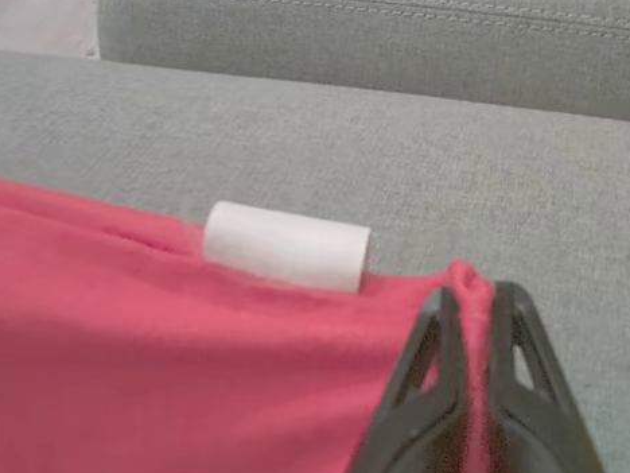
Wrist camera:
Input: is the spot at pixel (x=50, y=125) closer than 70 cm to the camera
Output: Yes.
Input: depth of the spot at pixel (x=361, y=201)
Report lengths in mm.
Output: Depth: 222 mm.
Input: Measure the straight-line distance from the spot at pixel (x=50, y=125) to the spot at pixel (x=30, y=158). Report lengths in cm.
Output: roughly 2.0 cm
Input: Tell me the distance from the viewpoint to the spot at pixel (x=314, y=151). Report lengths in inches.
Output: Its depth is about 9.7 in.
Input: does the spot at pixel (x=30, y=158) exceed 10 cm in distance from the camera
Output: Yes.
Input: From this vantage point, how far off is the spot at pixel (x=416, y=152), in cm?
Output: 23.9 cm from the camera.
